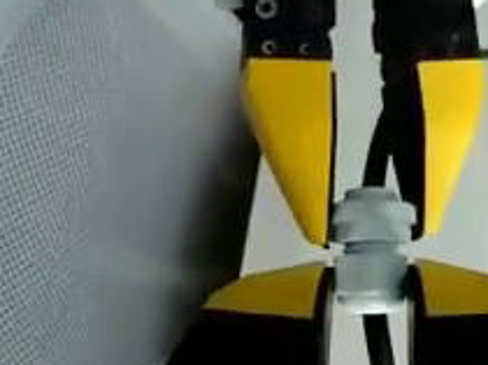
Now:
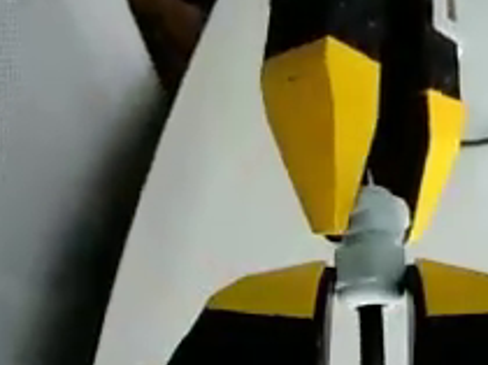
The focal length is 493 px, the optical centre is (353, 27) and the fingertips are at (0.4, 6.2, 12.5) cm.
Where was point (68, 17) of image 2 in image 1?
[145, 14]
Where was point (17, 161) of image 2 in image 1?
[129, 160]
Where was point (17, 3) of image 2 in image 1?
[89, 17]
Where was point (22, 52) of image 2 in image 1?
[107, 59]
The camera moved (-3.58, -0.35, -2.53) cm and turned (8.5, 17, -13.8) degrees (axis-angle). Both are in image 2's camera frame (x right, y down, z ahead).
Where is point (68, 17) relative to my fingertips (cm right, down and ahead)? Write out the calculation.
Same point in image 1: (145, 14)
Lens distortion: too large to triangulate
Depth ≈ 29.1 cm
Right of the camera ≈ -19.1 cm
Down from the camera ≈ -0.6 cm
Offset = (right, down, depth) − fingertips = (-19.1, -0.6, 29.1) − (0.4, 6.2, 12.5) = (-19.5, -6.8, 16.6) cm
Would closing now pinch that exact spot? no
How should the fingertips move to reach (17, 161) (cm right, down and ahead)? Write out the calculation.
Same point in image 1: (129, 160)
Lens distortion: too large to triangulate
Depth ≈ 23.7 cm
Right of the camera ≈ -20.1 cm
Down from the camera ≈ 8.1 cm
Offset = (right, down, depth) − fingertips = (-20.1, 8.1, 23.7) − (0.4, 6.2, 12.5) = (-20.5, 1.9, 11.2) cm
Would closing now pinch that exact spot? no
